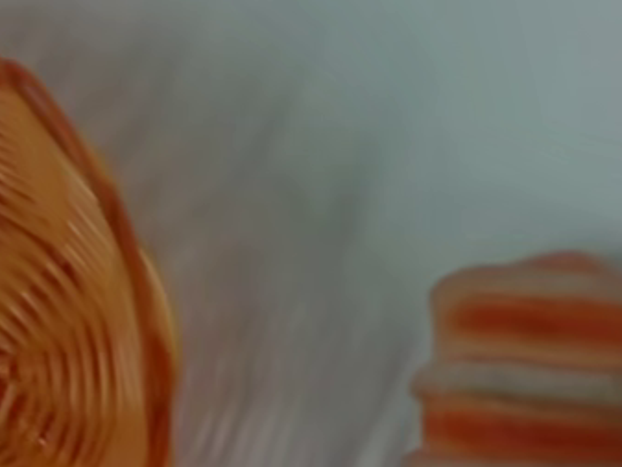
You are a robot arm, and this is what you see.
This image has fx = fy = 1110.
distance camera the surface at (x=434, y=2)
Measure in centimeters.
around 24.7 cm
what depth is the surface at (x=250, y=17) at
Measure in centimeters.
around 25.8 cm
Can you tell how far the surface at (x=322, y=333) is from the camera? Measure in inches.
around 9.5 in
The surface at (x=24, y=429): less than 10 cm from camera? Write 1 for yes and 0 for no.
0
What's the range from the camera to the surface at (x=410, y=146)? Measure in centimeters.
around 24.3 cm
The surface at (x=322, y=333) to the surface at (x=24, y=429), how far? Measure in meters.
around 0.066 m
